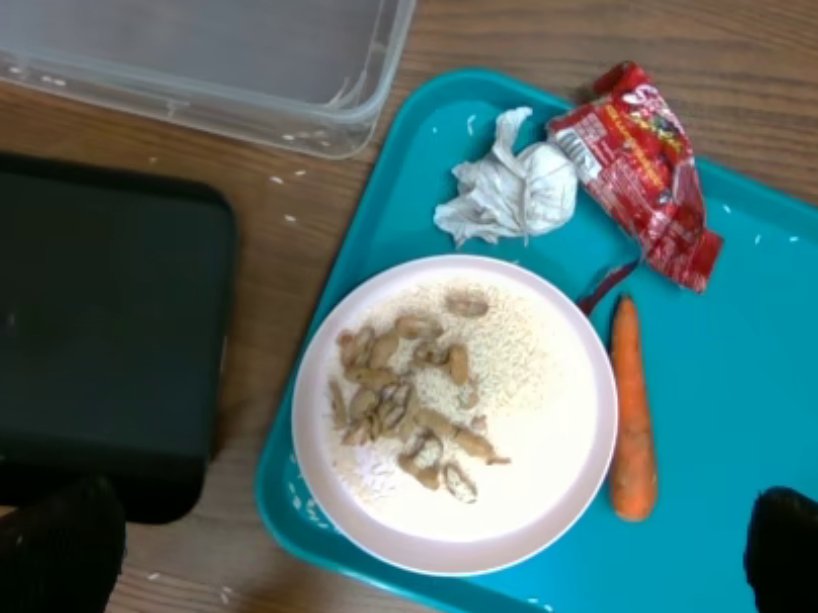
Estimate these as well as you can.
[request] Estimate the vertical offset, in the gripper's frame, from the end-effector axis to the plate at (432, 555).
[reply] down by 0.242 m
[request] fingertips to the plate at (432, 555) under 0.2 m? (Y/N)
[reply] N
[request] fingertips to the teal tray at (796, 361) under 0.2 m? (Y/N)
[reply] N
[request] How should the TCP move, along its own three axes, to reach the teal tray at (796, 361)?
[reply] right by 0.222 m, down by 0.150 m, forward by 0.271 m
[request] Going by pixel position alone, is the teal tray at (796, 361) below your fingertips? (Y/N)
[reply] N
